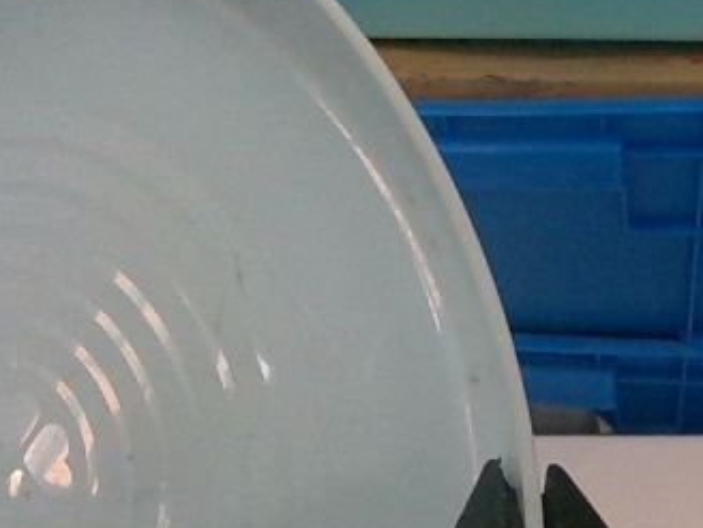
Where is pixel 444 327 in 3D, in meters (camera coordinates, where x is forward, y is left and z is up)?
(0.098, -0.011, -0.007)

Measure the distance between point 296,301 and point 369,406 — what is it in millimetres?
17

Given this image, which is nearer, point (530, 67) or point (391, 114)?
point (391, 114)

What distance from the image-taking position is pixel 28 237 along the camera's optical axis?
13.4 centimetres

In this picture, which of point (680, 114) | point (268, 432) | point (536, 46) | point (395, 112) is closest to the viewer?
point (395, 112)

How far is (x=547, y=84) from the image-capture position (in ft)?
1.555

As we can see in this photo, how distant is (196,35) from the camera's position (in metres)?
0.118

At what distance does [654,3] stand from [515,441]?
44.6 centimetres

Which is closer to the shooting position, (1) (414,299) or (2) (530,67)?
(1) (414,299)

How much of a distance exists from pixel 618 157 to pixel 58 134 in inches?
13.83

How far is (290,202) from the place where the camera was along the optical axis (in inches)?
4.47

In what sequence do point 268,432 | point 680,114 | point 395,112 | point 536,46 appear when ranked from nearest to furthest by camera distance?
point 395,112 < point 268,432 < point 680,114 < point 536,46

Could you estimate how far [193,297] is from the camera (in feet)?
0.399

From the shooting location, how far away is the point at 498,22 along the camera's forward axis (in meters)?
0.515

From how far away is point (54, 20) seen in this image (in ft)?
0.428

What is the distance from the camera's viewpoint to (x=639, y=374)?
51.8cm

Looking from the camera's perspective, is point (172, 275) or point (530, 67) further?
point (530, 67)

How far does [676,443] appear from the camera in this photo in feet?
1.636

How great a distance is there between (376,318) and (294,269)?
15 mm

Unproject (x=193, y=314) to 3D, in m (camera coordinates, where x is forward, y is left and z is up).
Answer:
(0.122, 0.022, -0.007)

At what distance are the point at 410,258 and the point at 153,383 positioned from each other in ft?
0.150

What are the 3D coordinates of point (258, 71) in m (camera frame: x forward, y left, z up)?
(0.113, 0.012, 0.025)

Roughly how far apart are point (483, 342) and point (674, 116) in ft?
1.232
